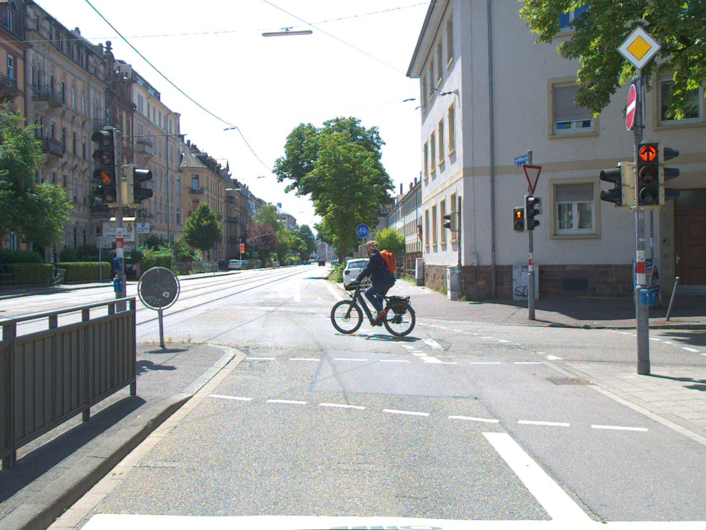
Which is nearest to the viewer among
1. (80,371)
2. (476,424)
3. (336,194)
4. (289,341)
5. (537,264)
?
(80,371)

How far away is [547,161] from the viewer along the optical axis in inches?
884

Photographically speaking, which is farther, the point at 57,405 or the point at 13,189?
the point at 13,189

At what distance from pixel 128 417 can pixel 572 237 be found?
18.2m

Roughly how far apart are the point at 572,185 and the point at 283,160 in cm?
4161

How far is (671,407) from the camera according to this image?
7652 mm

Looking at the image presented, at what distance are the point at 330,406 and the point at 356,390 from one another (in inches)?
43.6

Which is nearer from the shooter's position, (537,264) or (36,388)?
(36,388)

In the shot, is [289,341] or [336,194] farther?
[336,194]

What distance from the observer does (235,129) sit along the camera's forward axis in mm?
24152

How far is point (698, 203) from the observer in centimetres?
2142

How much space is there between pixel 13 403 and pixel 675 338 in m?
12.0

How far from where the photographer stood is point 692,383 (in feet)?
29.4

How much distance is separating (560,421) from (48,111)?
2102 inches

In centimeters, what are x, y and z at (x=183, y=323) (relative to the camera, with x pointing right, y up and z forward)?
(-409, -134, 1720)

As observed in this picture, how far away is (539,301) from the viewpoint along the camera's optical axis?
21496mm

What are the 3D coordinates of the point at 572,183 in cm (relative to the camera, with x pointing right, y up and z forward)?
(682, 243, 2223)

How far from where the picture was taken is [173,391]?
8148 millimetres

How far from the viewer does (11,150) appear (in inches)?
1425

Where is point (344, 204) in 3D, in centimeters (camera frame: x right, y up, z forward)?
(-60, 421, 5180)

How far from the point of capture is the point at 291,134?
62.6 metres

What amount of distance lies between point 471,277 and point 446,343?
10285 millimetres

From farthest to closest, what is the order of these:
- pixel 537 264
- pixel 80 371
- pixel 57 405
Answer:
pixel 537 264 > pixel 80 371 > pixel 57 405
